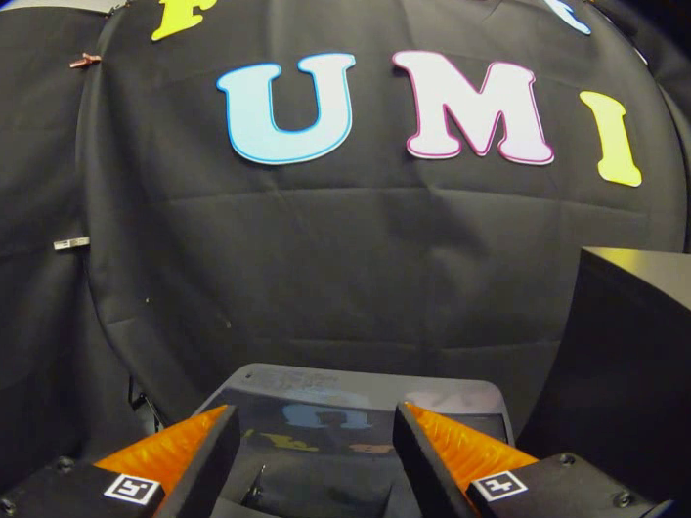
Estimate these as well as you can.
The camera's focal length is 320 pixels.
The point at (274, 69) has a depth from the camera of 62.3cm.
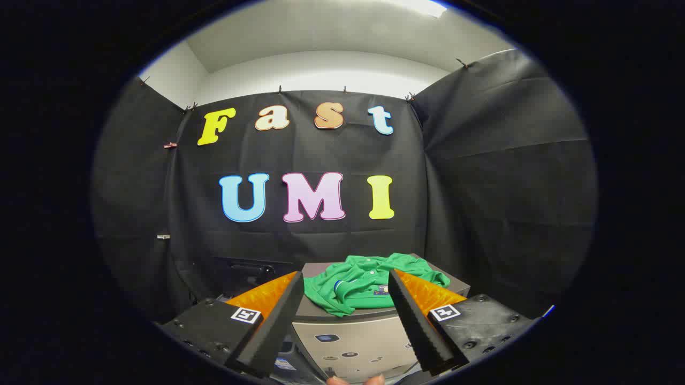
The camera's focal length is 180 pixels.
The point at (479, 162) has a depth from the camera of 61.7cm.
